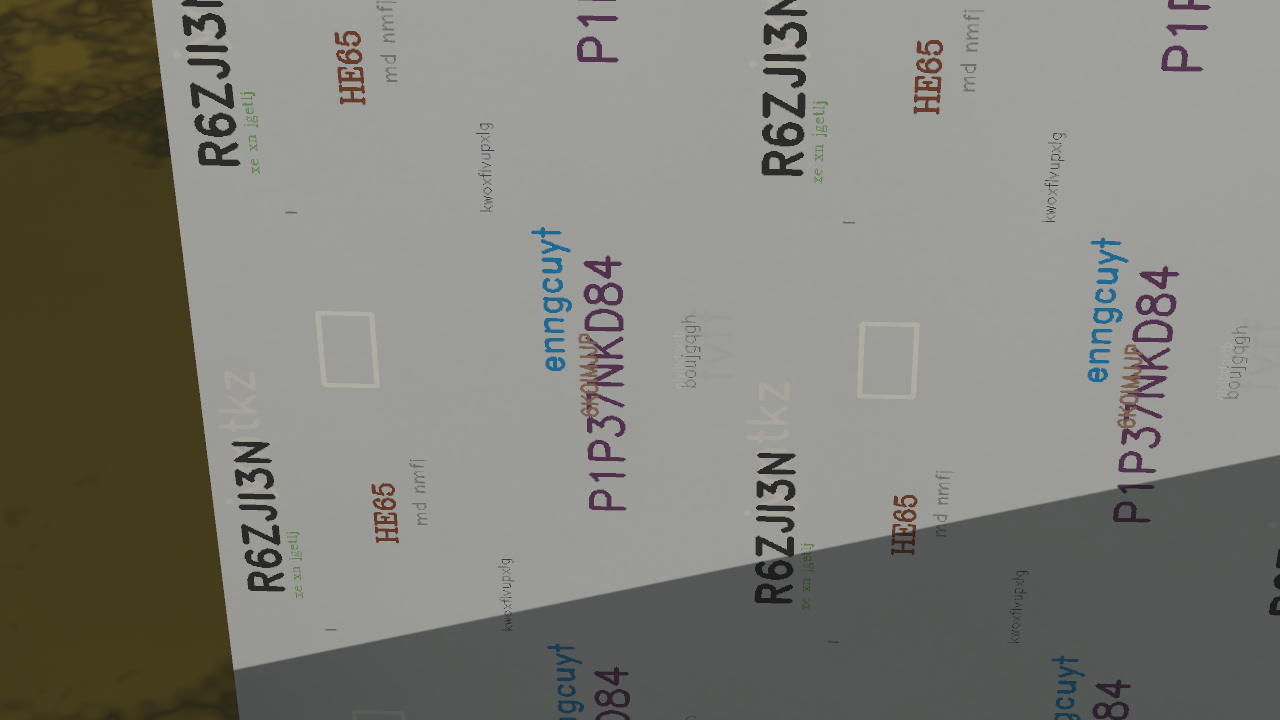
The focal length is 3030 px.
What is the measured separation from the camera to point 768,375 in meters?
0.313

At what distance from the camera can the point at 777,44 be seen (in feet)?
0.950

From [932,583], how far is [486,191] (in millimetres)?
68

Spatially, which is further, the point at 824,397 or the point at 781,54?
the point at 824,397

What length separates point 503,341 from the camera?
312mm

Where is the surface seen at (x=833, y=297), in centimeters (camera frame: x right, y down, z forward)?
(2.0, -0.6, 30.7)

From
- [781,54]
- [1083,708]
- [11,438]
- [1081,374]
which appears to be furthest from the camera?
[11,438]

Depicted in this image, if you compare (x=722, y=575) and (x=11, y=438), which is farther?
(x=11, y=438)

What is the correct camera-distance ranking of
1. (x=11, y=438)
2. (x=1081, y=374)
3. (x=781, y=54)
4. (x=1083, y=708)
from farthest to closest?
(x=11, y=438) → (x=1083, y=708) → (x=1081, y=374) → (x=781, y=54)

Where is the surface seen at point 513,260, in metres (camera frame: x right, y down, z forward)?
(-0.013, -0.010, 0.306)

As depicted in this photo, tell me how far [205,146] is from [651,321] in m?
0.048

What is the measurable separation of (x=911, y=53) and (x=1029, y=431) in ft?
0.156

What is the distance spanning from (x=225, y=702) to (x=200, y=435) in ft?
0.254

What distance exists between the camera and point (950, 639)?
334 millimetres

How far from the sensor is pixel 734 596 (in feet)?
1.088

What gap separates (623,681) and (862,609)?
0.094ft

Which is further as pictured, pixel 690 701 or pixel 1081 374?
pixel 690 701

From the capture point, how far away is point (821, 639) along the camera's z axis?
33.5 cm

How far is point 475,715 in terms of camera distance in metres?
0.344

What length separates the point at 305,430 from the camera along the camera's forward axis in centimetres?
32.1

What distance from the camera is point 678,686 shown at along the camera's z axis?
34.0 centimetres

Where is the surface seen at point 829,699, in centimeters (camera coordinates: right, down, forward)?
(2.1, 3.8, 34.0)

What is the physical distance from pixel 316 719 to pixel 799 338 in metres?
0.077
